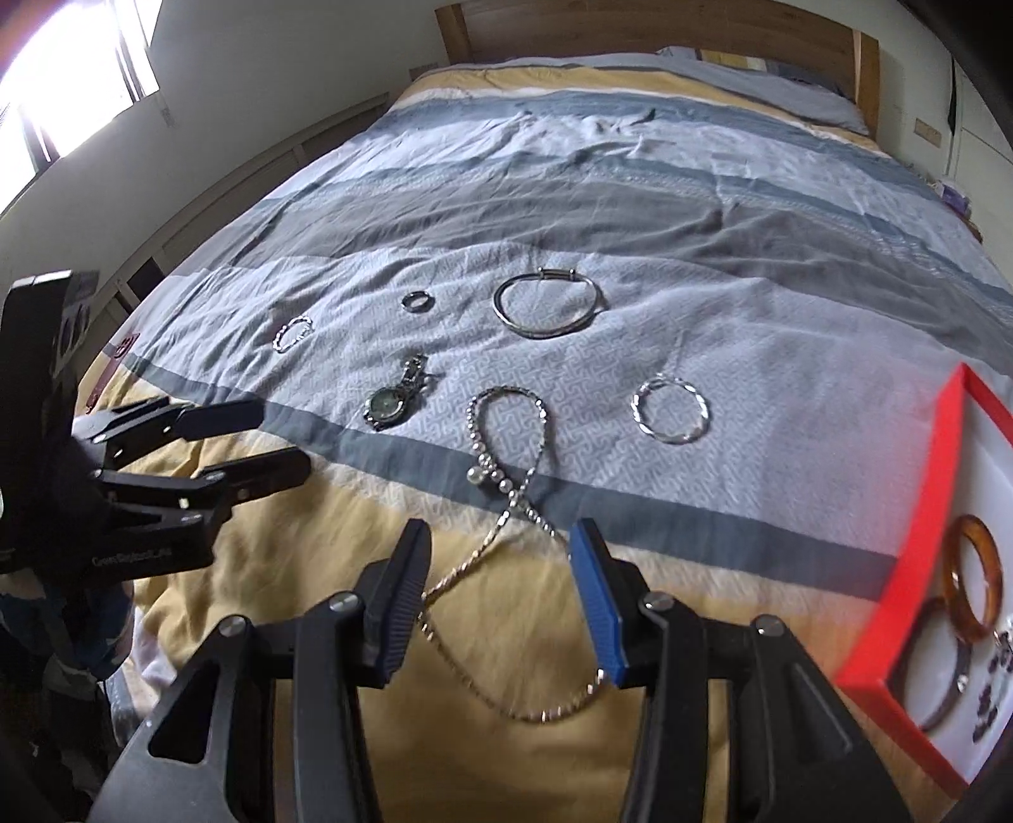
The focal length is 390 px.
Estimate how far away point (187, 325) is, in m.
0.360
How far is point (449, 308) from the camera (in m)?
0.255
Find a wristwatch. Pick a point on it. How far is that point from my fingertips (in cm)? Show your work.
Where the fingertips would meet: at (503, 534), depth ≈ 12.9 cm
Wristwatch: at (388, 404), depth ≈ 21.5 cm
Forward = object depth - fingertip depth = 21.5 - 12.9 = 8.6 cm
Right of the fingertips ≈ -6.5 cm
Down from the fingertips ≈ -4.9 cm
Distance = sqrt(forward^2 + right^2 + down^2) = sqrt(8.6^2 + (-6.5)^2 + (-4.9)^2) = 11.8 cm
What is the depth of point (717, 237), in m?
0.258
